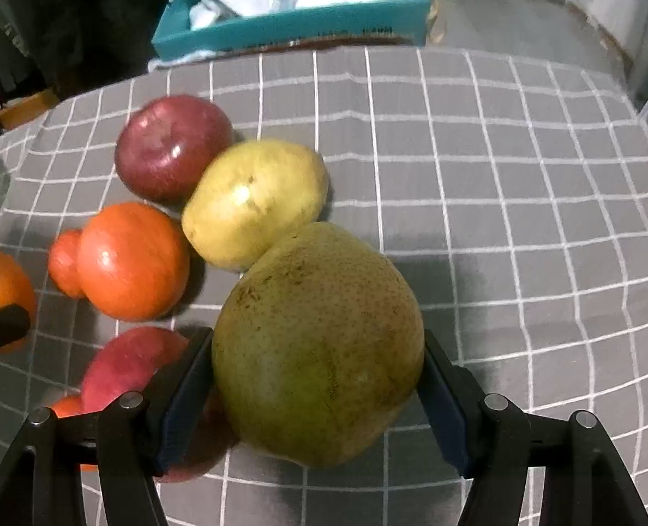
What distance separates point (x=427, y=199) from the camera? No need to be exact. About 0.20 meters
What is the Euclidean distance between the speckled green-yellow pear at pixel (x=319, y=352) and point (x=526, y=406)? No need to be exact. About 0.14 meters
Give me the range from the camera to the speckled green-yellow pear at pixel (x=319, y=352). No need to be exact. About 0.08 meters
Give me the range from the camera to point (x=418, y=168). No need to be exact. About 0.20 meters
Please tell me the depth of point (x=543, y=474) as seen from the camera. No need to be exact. About 0.13 meters
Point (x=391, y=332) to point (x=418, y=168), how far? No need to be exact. About 0.15 meters
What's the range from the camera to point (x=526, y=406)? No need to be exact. About 0.14 meters
